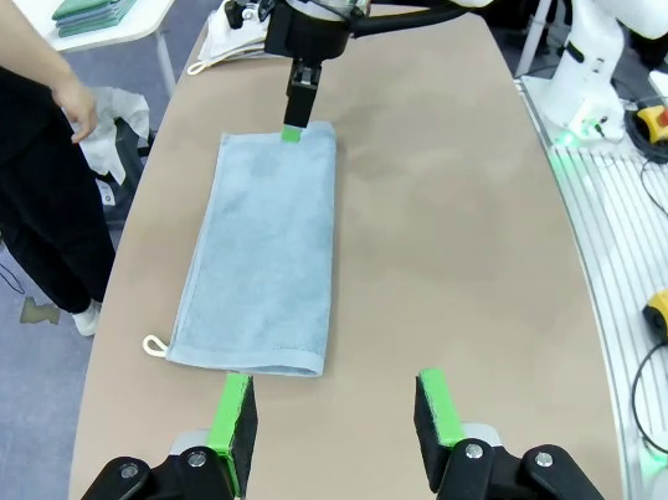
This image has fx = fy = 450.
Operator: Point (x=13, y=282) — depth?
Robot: 1507 mm.
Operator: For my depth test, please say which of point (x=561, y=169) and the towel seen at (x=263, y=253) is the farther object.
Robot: Point (x=561, y=169).
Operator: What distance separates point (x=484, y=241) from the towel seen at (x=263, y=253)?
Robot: 274 mm.
